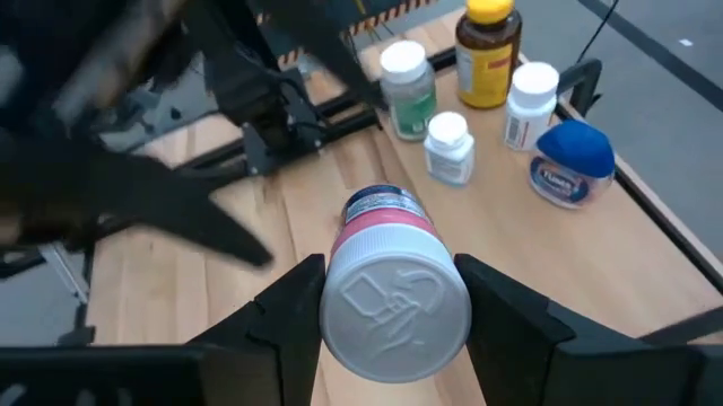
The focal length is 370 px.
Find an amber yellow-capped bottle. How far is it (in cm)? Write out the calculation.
Location: (488, 33)
Edge pixels: (456, 54), (516, 54)
Size in pixels = 516 − 456 = 60 px
True size ≈ 6.7 cm
Distance from the camera = focal length × true size / size in pixels = 370 × 6.7 / 60 = 41.3 cm
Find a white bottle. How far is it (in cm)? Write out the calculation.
Location: (536, 77)
Edge pixels: (520, 151), (541, 62)
Size in pixels = √((541 − 520)² + (151 − 62)²) = 91 px
True size ≈ 10.1 cm
Distance from the camera = focal length × true size / size in pixels = 370 × 10.1 / 91 = 41.1 cm
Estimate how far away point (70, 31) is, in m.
0.107
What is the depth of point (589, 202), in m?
0.369
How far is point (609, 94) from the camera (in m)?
1.516
